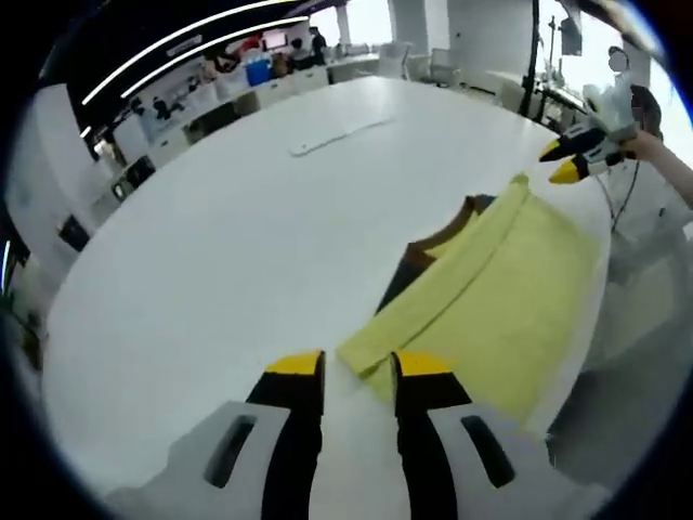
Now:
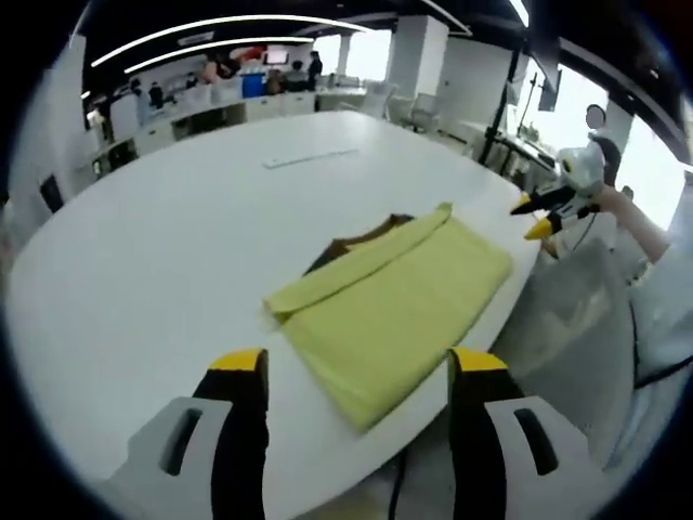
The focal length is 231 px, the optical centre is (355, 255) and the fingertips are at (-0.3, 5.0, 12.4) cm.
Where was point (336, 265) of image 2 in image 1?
[425, 283]
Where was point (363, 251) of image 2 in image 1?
[452, 257]
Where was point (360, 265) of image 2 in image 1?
[454, 277]
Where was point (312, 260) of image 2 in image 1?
[389, 279]
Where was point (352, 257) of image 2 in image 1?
[442, 266]
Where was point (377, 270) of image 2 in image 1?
[471, 281]
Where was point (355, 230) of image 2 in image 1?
[423, 223]
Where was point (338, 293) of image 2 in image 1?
[432, 324]
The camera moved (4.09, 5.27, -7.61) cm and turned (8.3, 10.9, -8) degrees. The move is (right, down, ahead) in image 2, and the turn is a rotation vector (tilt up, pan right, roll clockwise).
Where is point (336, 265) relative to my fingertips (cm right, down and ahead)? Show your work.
Match in image 1: (425, 283)
Lens distortion: small
Corrected for the turn = (425, 283) rotated by (-8.3, -10.9, 8) degrees = (374, 323)
Parallax in y = 323 - 265 = 58 px
Pixels from centre = 323 - 255 = 68 px
Depth = (focal length * move down - pixels from centre * move ahead) / parallax = (231 * 5.27 - 68 * (-7.61)) / 58 = (1217.37 - (-517.48)) / 58 = 1734.85 / 58 = 29.9 cm
Right of the camera ~ -2.6 cm
Down from the camera ~ 1.4 cm
From the fingertips = (right, down, depth) - fingertips = (-2.6, 1.4, 29.9) - (-0.3, 5.0, 12.4) = (-2.3, -3.6, 17.5) cm
Between the fingers? no
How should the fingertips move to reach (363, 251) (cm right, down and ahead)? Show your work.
Match in image 1: (452, 257)
Lens distortion: small
Corrected for the turn = (452, 257) rotated by (-8.3, -10.9, 8) degrees = (401, 300)
Parallax in y = 300 - 251 = 49 px
Pixels from centre = 300 - 255 = 45 px
Depth = (focal length * move down - pixels from centre * move ahead) / parallax = (231 * 5.27 - 45 * (-7.61)) / 49 = (1217.37 - (-342.45)) / 49 = 1559.82 / 49 = 31.8 cm
Right of the camera ~ 1.0 cm
Down from the camera ~ -0.4 cm
From the fingertips = (right, down, depth) - fingertips = (1.0, -0.4, 31.8) - (-0.3, 5.0, 12.4) = (1.3, -5.4, 19.4) cm
Between the fingers? no
